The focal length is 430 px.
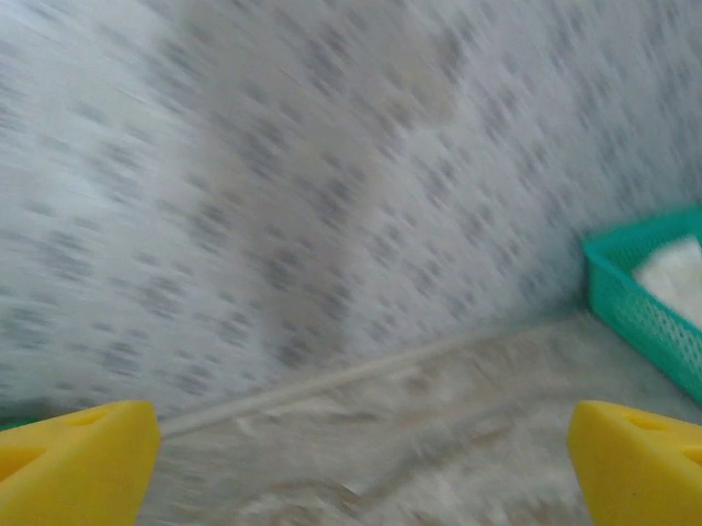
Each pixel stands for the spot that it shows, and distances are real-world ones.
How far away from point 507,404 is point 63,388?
18.88 inches

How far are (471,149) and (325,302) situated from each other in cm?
22.6

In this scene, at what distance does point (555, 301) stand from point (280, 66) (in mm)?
517

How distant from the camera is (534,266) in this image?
587 millimetres

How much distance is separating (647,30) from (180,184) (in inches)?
18.58

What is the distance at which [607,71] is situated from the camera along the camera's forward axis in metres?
0.436

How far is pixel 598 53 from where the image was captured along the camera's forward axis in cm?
42.0

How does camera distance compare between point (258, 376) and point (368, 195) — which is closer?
point (368, 195)

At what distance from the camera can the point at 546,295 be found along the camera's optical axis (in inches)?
25.10

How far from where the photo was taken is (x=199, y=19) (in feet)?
0.949

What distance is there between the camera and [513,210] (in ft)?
1.664

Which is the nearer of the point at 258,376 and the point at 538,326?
the point at 258,376

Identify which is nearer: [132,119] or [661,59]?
[132,119]

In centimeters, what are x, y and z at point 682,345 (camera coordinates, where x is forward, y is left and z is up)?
(47.5, -36.4, -9.2)

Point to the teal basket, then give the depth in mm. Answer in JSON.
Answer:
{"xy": [631, 297], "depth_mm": 518}

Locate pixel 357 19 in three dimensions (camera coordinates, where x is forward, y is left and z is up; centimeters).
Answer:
(32.4, -0.1, 18.6)

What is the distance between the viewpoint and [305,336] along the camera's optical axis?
1.669 feet

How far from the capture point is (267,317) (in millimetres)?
470
